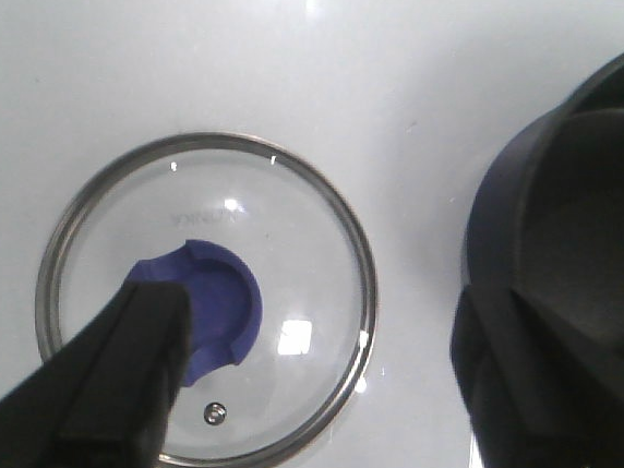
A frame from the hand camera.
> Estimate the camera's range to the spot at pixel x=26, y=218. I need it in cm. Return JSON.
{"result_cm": 28.4}
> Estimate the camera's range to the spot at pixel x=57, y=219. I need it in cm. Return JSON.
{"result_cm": 28.4}
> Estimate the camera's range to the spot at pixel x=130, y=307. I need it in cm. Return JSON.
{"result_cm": 9.9}
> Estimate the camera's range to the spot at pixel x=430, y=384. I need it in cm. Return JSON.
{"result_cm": 27.9}
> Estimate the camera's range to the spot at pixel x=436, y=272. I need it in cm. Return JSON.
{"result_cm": 28.1}
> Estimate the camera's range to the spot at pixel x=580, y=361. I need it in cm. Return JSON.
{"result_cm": 8.1}
